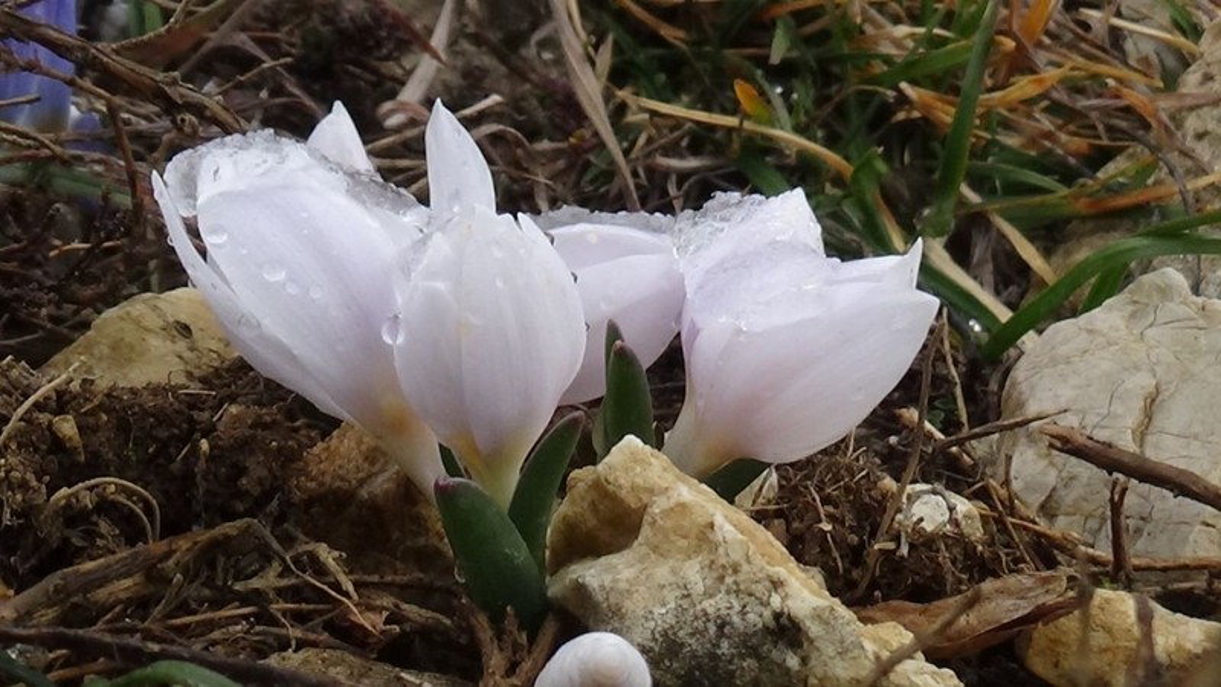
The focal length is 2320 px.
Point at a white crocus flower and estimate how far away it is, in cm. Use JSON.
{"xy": [484, 316], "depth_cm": 18.9}
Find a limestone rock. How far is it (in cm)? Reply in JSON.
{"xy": [148, 342], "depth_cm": 24.4}
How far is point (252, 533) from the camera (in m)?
0.21
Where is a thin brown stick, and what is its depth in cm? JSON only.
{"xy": [907, 470], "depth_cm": 22.5}
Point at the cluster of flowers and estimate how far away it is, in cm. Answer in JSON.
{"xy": [531, 304], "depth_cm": 19.1}
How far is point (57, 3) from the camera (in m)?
0.29
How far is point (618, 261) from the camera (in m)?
0.21
